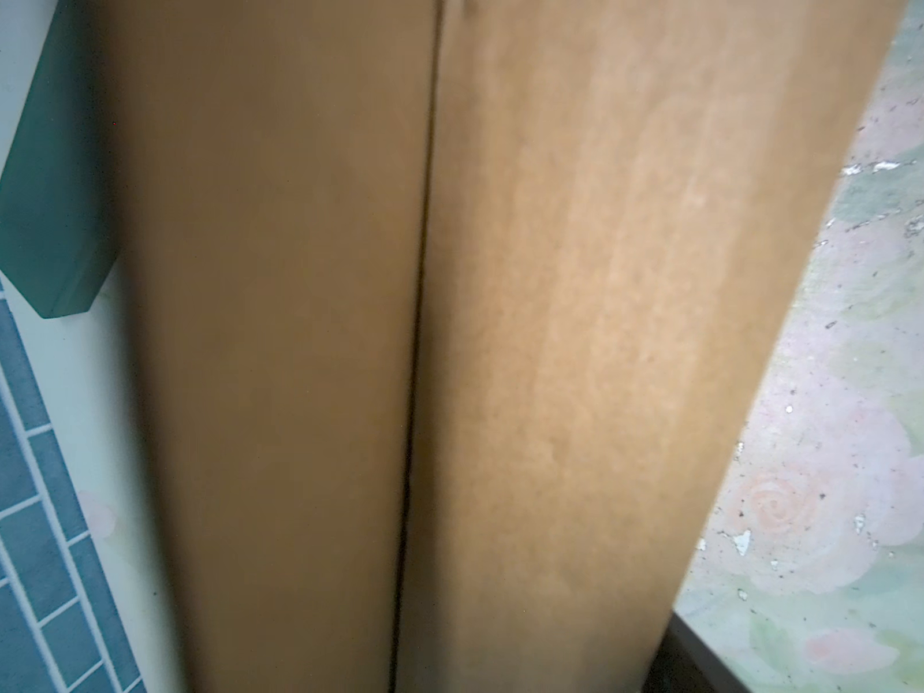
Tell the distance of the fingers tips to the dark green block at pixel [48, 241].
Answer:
37.5 centimeters, roughly.
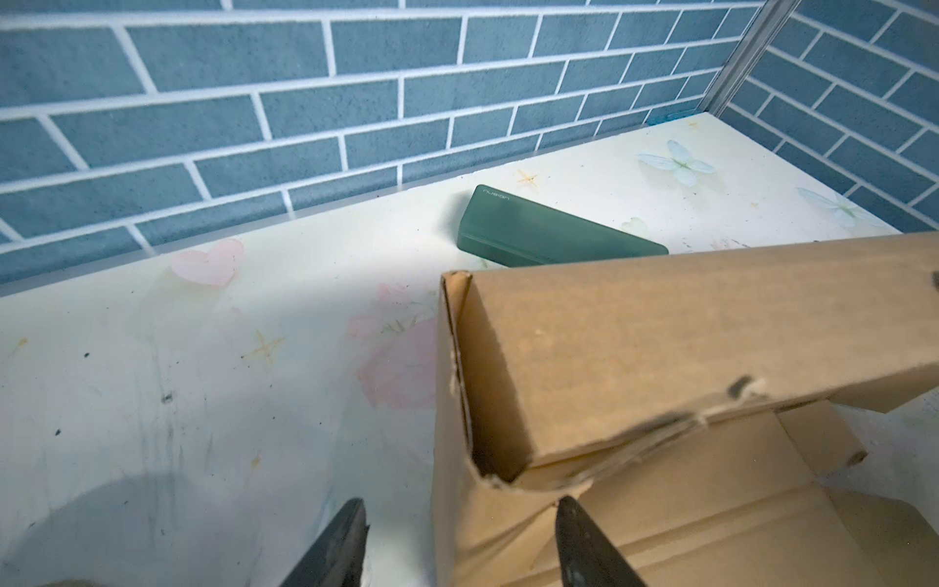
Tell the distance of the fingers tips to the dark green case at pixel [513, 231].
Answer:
25.4 centimeters, roughly.
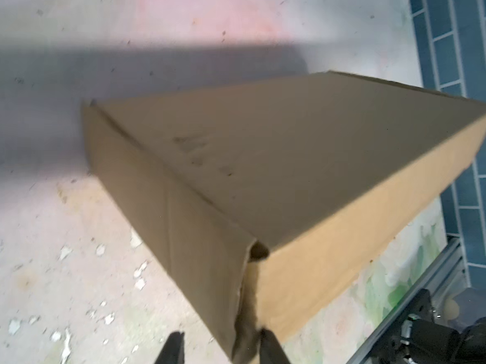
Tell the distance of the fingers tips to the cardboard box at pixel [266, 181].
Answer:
5.8 centimeters, roughly.
